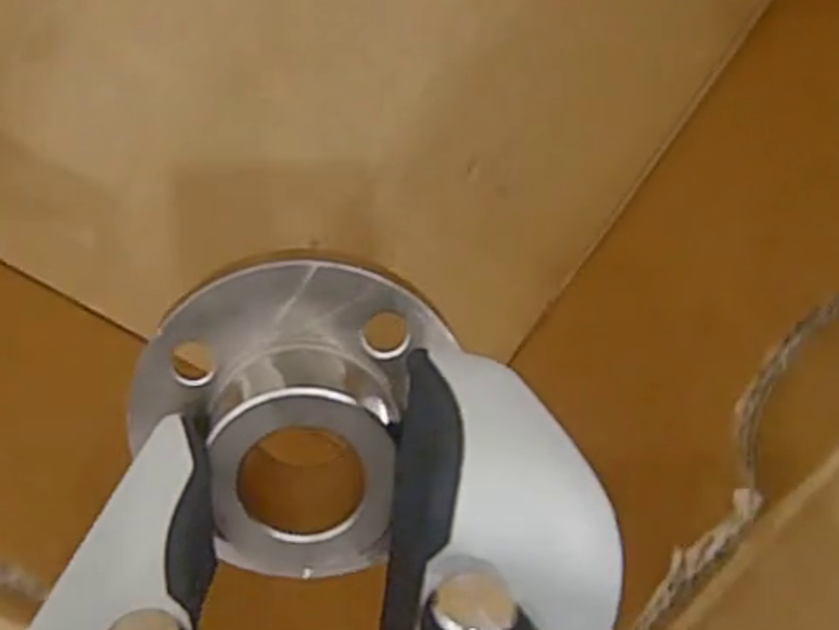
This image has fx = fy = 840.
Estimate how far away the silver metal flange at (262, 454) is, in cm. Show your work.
True span ≈ 5.1 cm
Edges: (227, 560), (328, 259)
Span in pixels = √((328 − 227)² + (560 − 259)²) = 317 px
Depth = focal length × true span ÷ span in pixels = 840 × 5.1 ÷ 317 = 13.5 cm
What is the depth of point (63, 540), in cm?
18.5
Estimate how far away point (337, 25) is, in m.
0.26
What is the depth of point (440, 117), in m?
0.27
